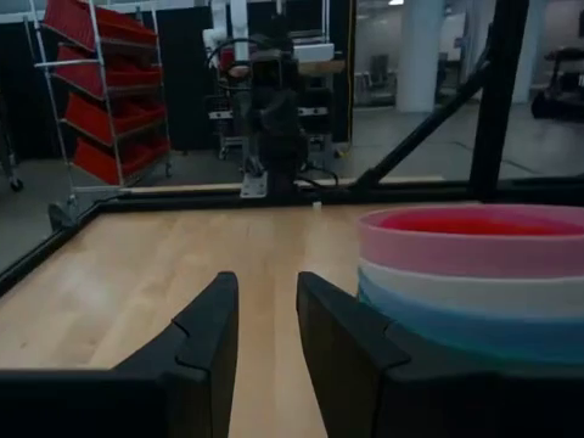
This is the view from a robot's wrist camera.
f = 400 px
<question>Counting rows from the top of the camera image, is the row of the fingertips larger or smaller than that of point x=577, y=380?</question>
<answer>smaller</answer>
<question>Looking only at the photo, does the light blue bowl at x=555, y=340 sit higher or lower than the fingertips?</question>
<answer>lower</answer>
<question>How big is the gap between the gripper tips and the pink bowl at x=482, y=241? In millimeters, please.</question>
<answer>129mm</answer>
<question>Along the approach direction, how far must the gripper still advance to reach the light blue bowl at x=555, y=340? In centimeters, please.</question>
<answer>5.7cm</answer>
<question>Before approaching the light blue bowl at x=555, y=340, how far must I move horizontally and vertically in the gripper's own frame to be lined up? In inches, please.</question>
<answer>right by 5.5in and down by 2.3in</answer>
